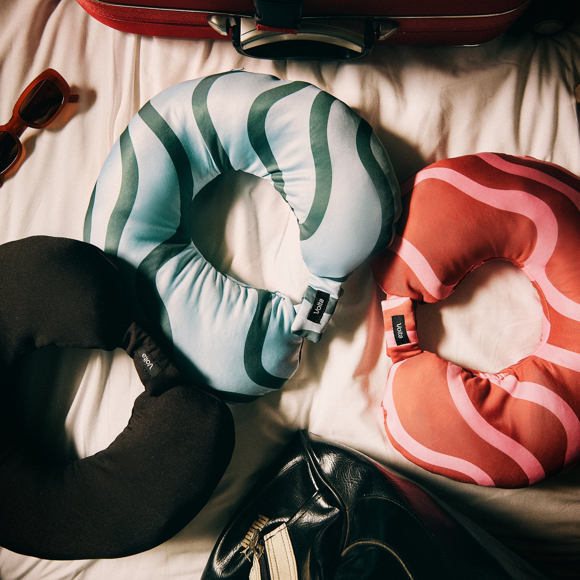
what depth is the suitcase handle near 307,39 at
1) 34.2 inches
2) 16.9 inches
2
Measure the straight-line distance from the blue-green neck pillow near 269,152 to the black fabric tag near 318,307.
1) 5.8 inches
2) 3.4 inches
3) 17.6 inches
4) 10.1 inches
1
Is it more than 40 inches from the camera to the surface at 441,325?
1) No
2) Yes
1
